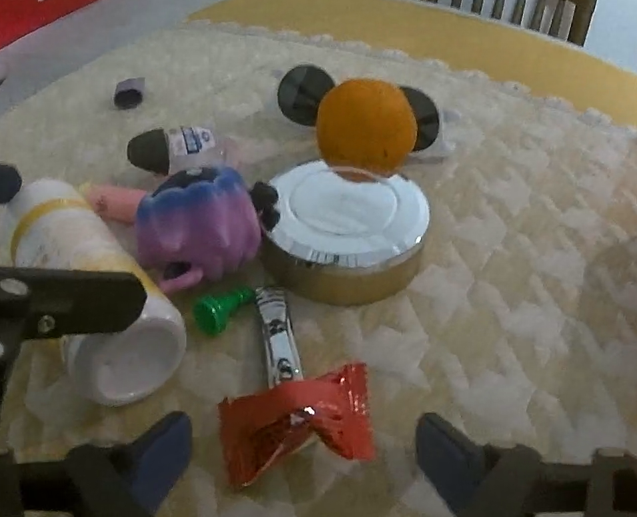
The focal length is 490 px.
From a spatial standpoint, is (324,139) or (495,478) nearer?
(495,478)

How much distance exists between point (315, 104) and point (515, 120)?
0.14 meters

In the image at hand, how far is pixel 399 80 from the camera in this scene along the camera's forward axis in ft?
1.17

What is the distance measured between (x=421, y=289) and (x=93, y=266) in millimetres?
133

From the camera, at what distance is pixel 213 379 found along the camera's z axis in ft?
0.59

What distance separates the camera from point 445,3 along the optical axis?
3.559 feet

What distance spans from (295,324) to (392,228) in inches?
2.20

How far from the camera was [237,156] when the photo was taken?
0.28 metres

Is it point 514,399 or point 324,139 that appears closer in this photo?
point 514,399

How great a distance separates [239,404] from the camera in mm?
157

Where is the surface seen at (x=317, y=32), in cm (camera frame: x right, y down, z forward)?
(0.0, -21.2, 43.3)

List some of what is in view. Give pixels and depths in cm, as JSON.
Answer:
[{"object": "nail clipper", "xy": [278, 337], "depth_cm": 18.5}, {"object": "crumpled red foil wrapper", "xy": [295, 430], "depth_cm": 14.5}]

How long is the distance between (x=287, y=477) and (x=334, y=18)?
1.467 feet

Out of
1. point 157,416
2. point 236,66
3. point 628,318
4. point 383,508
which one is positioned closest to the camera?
point 383,508

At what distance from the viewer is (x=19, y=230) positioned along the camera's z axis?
180 mm

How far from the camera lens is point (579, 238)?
238 mm

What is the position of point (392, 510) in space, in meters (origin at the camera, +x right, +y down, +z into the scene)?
(0.024, 0.081, 0.144)

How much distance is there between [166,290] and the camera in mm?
183
